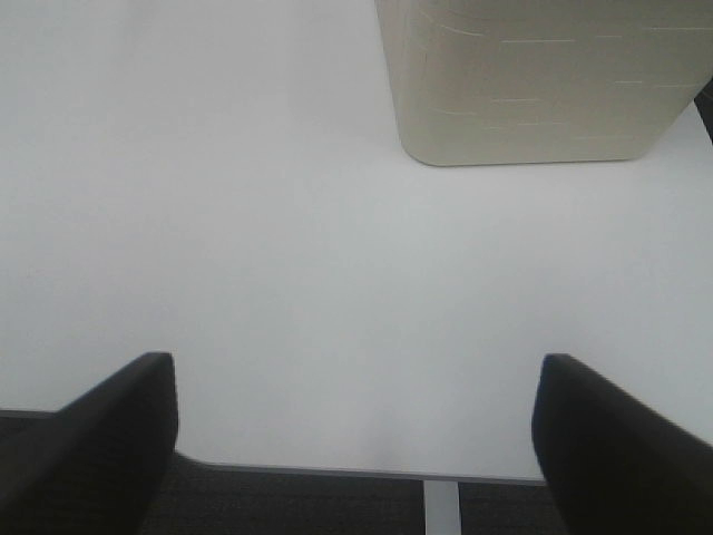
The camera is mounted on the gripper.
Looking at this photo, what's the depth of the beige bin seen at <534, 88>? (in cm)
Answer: about 37.3 cm
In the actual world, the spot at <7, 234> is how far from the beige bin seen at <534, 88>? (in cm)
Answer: about 38.7 cm
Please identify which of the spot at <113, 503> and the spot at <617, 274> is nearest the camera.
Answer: the spot at <113, 503>
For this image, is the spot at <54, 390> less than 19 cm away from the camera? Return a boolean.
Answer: false
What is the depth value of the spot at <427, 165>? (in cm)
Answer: about 45.8 cm
